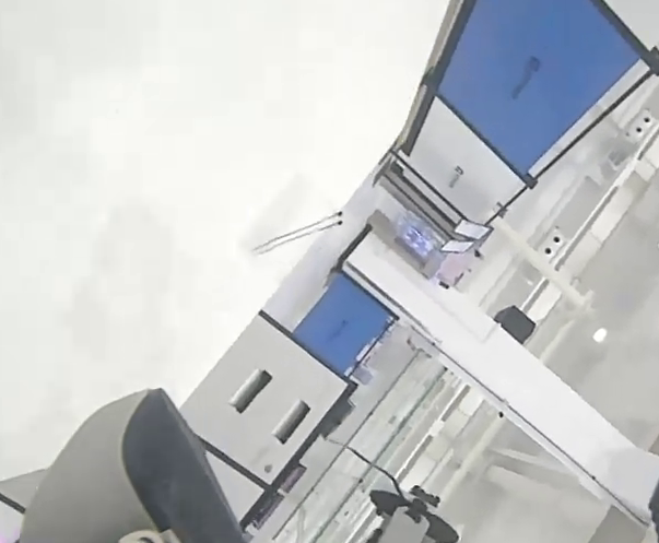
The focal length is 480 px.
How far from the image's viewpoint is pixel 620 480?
106.45 inches

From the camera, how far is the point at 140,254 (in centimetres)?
35.8

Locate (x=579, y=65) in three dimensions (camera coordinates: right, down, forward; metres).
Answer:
(0.978, -0.771, 1.919)

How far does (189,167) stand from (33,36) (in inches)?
5.98

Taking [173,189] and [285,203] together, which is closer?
[173,189]

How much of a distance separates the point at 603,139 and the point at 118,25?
488.7cm

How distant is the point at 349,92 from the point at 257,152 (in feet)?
0.43

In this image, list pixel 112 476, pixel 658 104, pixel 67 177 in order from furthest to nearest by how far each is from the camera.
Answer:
pixel 658 104 > pixel 67 177 > pixel 112 476

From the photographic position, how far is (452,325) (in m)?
2.92

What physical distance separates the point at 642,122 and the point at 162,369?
495.7cm

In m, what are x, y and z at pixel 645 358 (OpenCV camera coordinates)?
(2.616, 0.708, 3.549)

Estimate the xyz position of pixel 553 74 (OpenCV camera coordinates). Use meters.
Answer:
(0.922, -0.768, 2.025)

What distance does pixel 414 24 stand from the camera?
0.51m

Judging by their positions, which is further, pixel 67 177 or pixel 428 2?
pixel 428 2

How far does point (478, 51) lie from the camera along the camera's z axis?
2234 mm

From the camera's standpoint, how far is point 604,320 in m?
4.18

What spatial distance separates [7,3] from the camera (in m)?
0.17

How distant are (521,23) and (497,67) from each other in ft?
0.71

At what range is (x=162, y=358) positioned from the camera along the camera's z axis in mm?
561

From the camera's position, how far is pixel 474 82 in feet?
7.70

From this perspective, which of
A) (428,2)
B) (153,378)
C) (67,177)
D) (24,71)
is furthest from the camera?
(153,378)

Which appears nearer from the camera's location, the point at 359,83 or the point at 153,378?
the point at 359,83

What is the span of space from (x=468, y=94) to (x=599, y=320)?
2.91 metres
